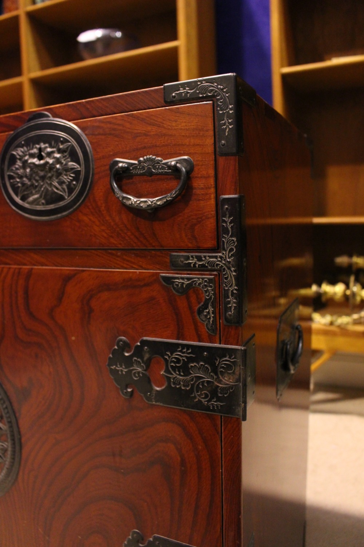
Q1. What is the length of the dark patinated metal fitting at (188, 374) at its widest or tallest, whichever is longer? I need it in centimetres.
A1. 14.1

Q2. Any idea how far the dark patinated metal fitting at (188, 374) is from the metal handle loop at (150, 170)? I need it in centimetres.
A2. 19.7

